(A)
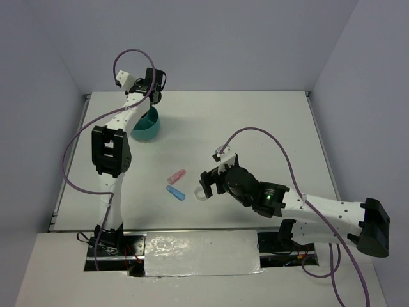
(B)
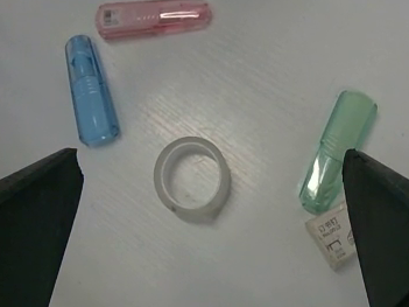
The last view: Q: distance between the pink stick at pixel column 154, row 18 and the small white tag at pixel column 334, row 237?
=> That's roughly 19.7 cm.
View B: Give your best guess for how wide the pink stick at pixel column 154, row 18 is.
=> Something like 2.5 cm.
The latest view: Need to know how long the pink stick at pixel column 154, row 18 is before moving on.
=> Around 8.6 cm long.
